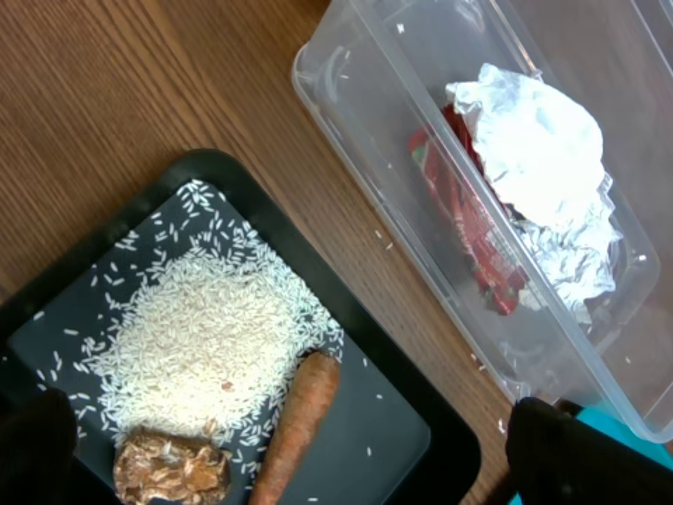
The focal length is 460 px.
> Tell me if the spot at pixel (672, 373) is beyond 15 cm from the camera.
yep
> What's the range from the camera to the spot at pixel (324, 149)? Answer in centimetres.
31.3 cm
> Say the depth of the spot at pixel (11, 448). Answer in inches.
2.7 in
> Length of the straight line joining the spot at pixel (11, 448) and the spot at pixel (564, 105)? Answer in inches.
14.0 in
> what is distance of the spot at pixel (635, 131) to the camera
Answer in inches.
13.9 in
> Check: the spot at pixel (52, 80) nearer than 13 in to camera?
yep
